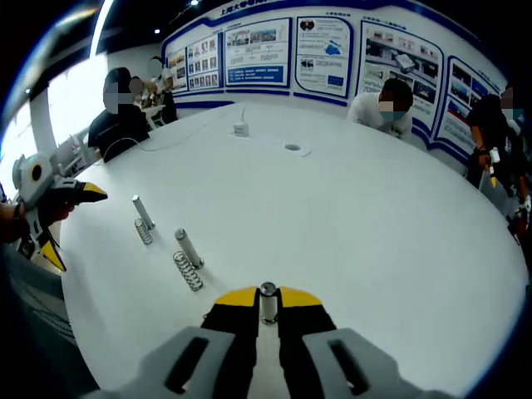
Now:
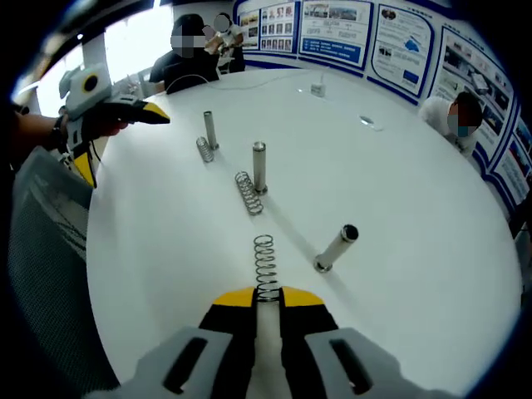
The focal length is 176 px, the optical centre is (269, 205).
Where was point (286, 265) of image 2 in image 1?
hidden
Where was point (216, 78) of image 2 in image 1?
[147, 136]
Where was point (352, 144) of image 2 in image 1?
[279, 183]
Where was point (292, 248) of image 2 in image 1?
hidden
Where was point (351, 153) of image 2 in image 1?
[278, 194]
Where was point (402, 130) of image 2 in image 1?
[332, 144]
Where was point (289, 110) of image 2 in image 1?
[214, 163]
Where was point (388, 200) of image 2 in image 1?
[323, 232]
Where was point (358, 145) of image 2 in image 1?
[285, 182]
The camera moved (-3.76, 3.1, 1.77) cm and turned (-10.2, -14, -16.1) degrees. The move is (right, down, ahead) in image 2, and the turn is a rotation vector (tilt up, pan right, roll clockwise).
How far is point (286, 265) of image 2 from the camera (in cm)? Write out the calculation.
Match in image 1: hidden, so can't triangulate
Estimated depth ≈ 14.2 cm
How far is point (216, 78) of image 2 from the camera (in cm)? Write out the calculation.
Match in image 1: (147, 136)
Lens distortion: too large to triangulate
Estimated depth ≈ 57.3 cm
